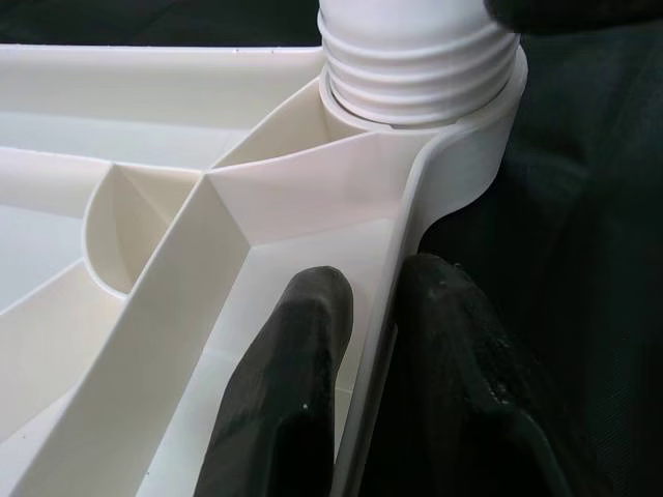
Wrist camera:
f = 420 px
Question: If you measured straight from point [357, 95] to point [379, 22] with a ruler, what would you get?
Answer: Around 22 mm.

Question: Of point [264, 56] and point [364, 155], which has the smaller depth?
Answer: Point [364, 155].

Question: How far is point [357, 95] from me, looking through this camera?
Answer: Around 112 mm.

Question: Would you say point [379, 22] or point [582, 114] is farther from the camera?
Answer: Point [582, 114].

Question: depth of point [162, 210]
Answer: Around 147 mm.

